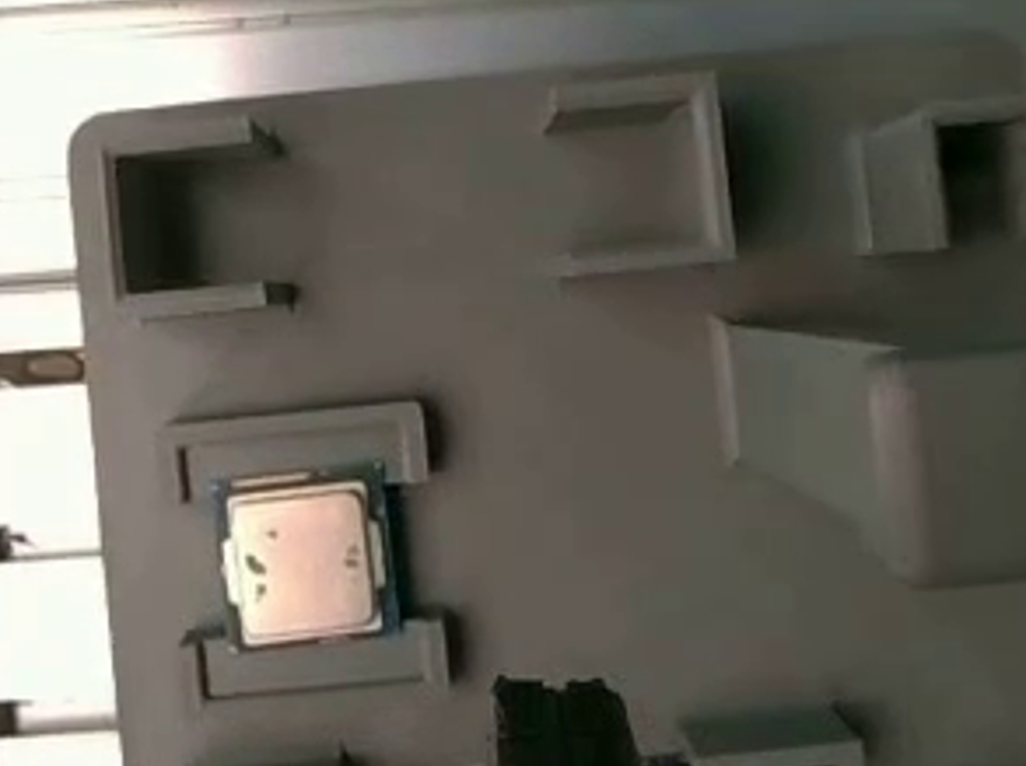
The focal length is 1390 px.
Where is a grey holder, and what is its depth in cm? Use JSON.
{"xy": [891, 435], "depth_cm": 17.6}
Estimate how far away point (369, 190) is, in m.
0.313
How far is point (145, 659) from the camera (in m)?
0.310
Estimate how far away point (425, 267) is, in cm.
31.3
